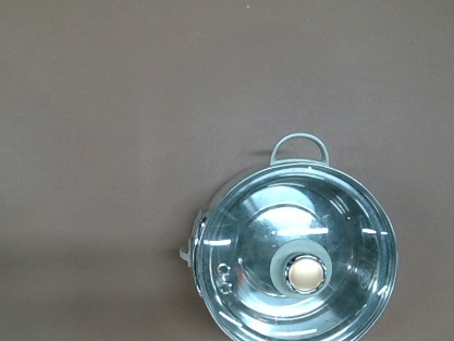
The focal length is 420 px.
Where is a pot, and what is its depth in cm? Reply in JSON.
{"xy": [301, 272], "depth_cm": 44.8}
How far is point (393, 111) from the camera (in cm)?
61.2
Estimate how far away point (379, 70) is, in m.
0.606
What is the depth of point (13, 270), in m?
0.623
